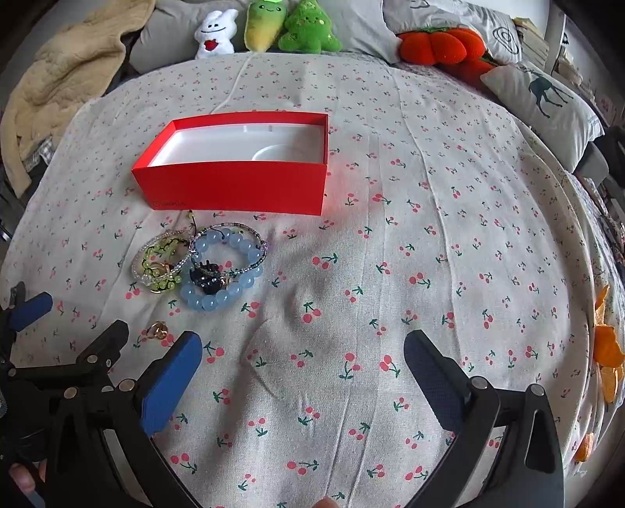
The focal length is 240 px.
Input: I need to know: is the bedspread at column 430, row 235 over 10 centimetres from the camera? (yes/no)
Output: Yes
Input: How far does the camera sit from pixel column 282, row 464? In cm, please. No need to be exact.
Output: 11
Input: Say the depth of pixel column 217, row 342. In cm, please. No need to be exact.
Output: 15
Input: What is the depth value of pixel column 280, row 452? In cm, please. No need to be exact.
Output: 11
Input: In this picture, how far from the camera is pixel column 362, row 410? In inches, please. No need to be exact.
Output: 5
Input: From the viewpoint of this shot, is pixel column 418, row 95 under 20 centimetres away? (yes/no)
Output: No
